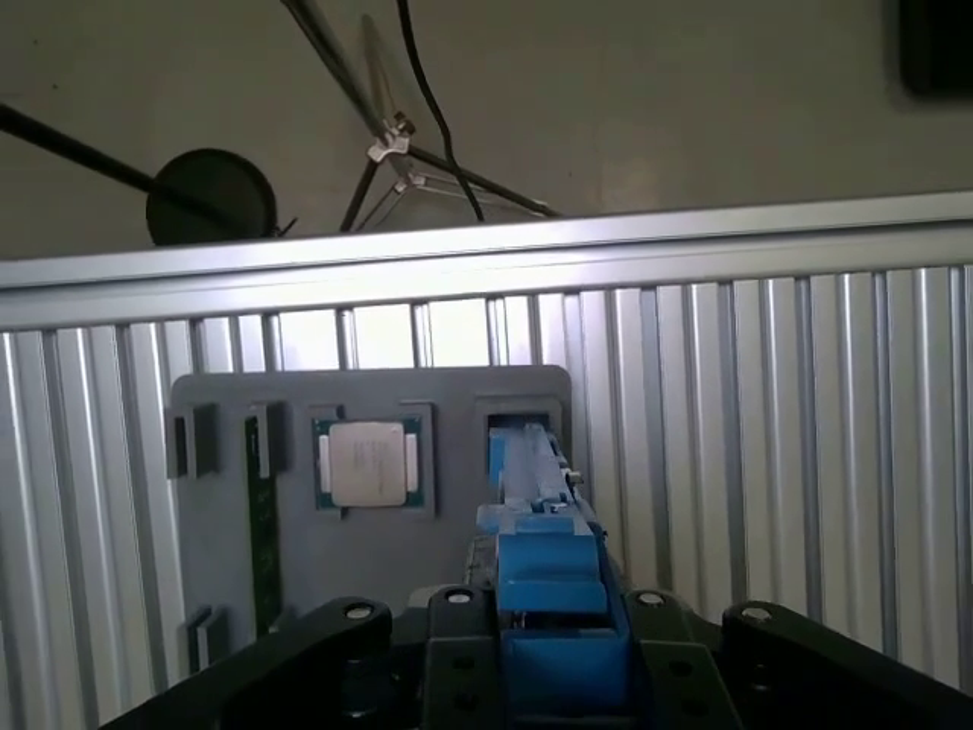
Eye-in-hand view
Looking at the square silver processor chip, how wide is it? Tell me briefly. -> The estimated width of the square silver processor chip is 0.043 m.
Looking at this photo, what's the depth of the square silver processor chip? Tell me briefly. -> In camera coordinates, the square silver processor chip has a depth of 0.294 m.
